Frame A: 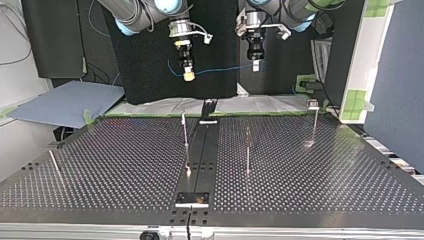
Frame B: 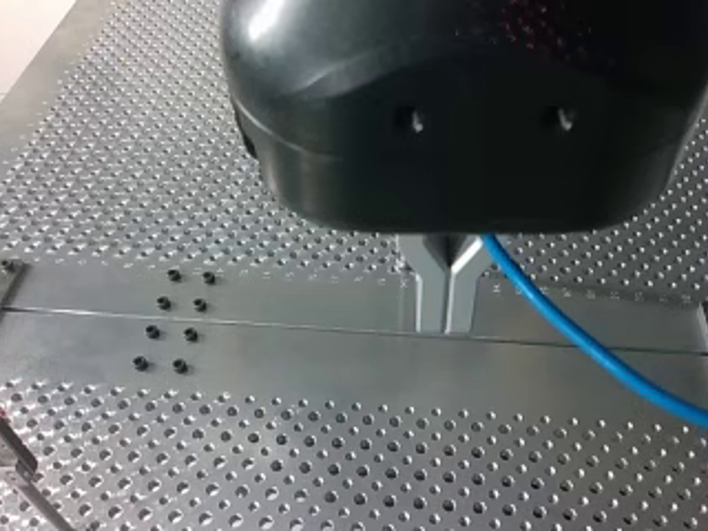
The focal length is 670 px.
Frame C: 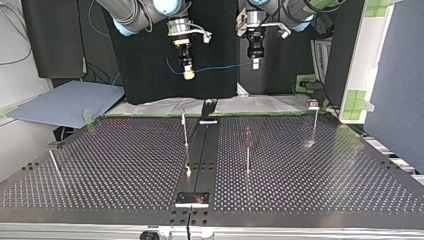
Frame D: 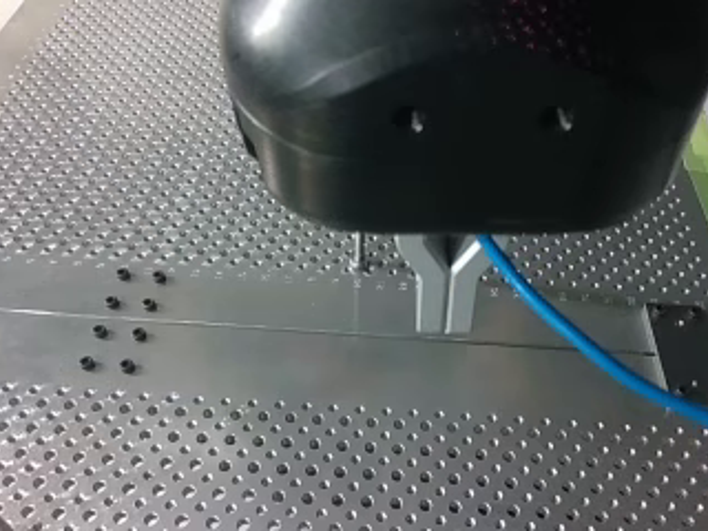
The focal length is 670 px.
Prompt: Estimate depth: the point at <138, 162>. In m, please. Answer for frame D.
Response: 0.684 metres

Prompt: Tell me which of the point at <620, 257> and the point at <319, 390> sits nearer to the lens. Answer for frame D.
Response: the point at <319, 390>

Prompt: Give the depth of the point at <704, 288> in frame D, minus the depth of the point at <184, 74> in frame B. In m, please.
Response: -0.212 metres

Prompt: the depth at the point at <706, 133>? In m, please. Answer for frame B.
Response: 0.702 metres

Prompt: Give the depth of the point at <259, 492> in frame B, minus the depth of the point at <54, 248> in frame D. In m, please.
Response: -0.151 metres

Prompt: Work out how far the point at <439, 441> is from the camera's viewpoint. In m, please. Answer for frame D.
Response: 0.487 metres

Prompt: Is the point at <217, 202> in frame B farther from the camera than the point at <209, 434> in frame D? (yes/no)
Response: yes

